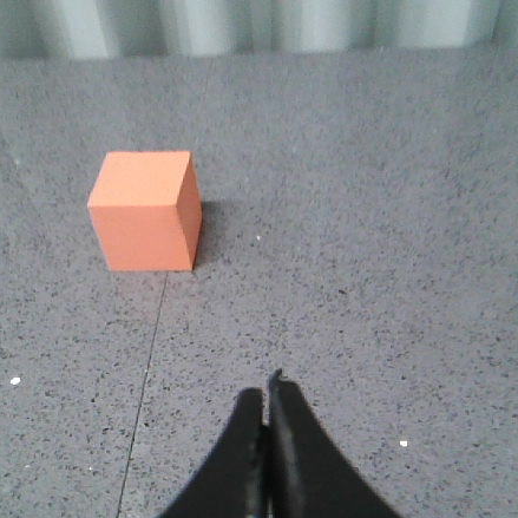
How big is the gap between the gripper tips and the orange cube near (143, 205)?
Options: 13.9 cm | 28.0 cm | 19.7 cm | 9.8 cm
28.0 cm
